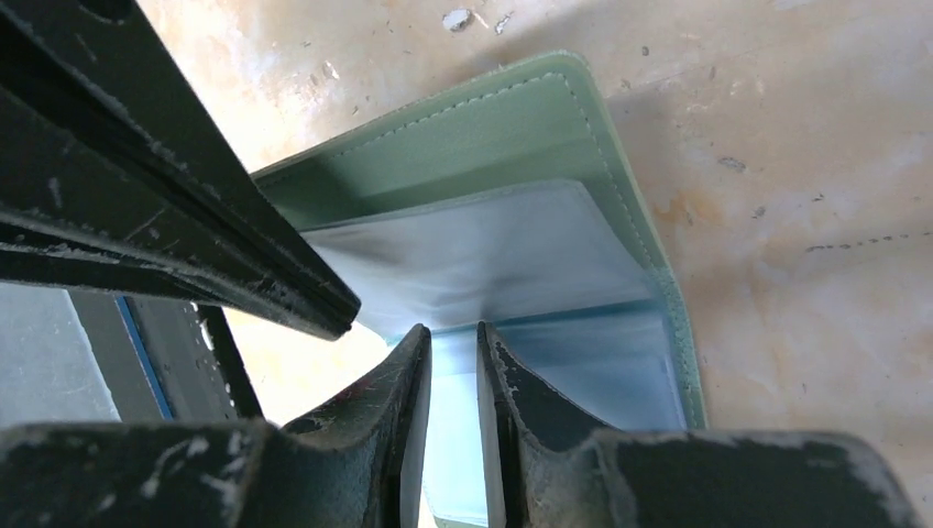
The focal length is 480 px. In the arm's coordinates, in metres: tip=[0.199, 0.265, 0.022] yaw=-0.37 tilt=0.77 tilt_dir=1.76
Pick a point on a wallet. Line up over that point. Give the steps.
Wallet: at (464, 206)
Spot straight below the gripper: (457, 330)
Error right in the image ~ 0.017 m
Error up in the image ~ 0.043 m
Image right, in the arm's axes = (cos(yaw), sin(yaw)) = (cos(-0.37), sin(-0.37)) = (0.932, -0.362)
Image up, in the arm's axes = (-sin(yaw), cos(yaw)) = (0.362, 0.932)
Move = error right * image right + error up * image up = 0.017 * (0.932, -0.362) + 0.043 * (0.362, 0.932) = (0.031, 0.034) m
Goal = tip + move = (0.199, 0.265) + (0.031, 0.034) = (0.230, 0.299) m
Length of the move = sqrt(0.031**2 + 0.034**2) = 0.046 m
Lined up already (within 0.02 m)? 0.046 >= 0.02, so no
